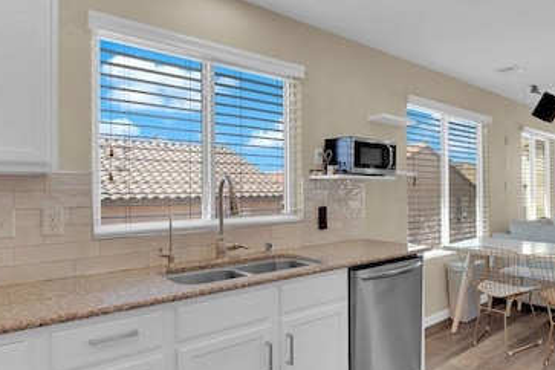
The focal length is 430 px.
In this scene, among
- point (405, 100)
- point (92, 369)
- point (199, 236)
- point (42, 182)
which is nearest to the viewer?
point (92, 369)

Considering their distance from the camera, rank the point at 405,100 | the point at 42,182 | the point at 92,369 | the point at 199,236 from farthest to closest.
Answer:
the point at 405,100 > the point at 199,236 > the point at 42,182 > the point at 92,369

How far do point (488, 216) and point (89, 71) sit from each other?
4.24m

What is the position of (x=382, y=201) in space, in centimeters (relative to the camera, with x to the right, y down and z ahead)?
(92, 14, 357)

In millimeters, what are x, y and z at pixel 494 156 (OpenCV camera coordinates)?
(2628, -345, 4792)

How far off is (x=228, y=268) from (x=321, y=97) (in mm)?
1433

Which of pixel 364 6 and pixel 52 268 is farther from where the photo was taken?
pixel 364 6

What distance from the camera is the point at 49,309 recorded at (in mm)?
1661

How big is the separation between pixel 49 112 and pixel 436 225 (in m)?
3.48

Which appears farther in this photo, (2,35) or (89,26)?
(89,26)

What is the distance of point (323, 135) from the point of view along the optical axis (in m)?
3.16

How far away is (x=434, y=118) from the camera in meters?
4.23

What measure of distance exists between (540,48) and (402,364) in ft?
9.00

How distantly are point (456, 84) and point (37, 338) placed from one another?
416 cm

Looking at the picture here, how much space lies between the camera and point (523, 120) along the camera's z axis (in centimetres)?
531

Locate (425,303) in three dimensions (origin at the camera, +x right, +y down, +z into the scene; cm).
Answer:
(142, 113, 388)

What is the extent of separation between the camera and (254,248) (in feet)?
9.12

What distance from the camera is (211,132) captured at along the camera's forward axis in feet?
8.89

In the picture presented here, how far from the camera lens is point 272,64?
290 centimetres

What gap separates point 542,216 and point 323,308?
197 inches

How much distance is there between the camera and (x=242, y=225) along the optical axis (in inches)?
108

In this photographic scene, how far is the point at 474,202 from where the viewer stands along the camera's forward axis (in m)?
4.66

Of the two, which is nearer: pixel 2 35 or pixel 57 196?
pixel 2 35
